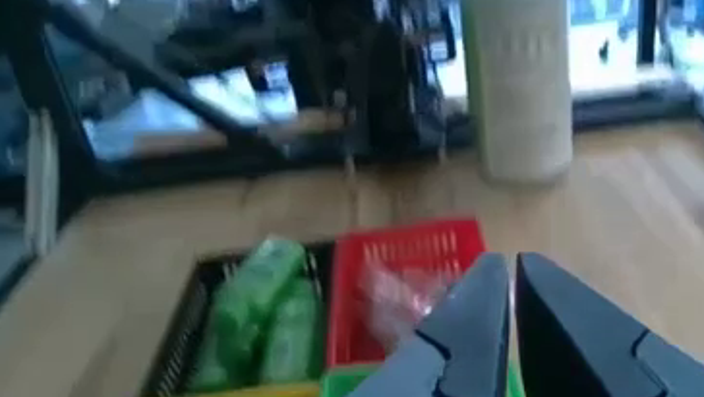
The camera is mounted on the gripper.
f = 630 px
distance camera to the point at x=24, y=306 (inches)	23.6
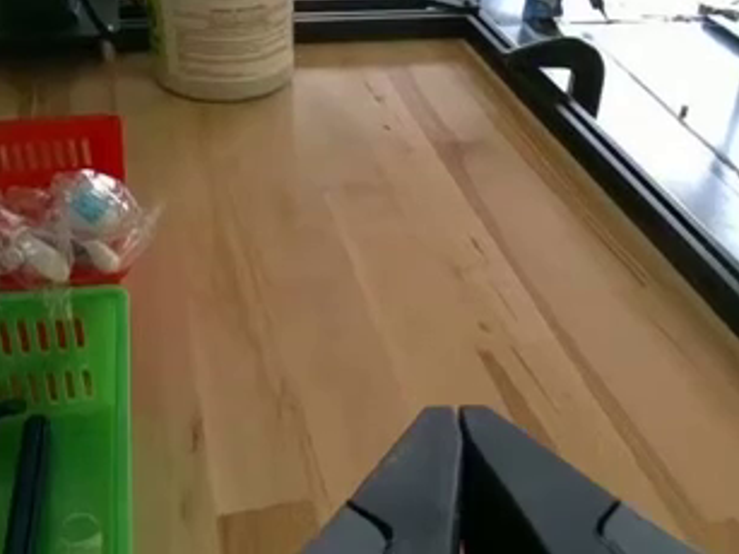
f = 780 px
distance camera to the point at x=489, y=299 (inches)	16.2
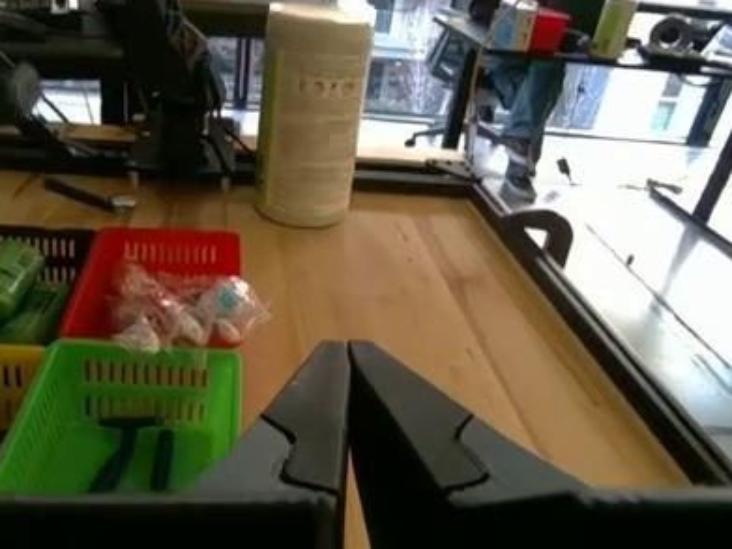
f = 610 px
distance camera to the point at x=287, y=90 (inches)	22.7
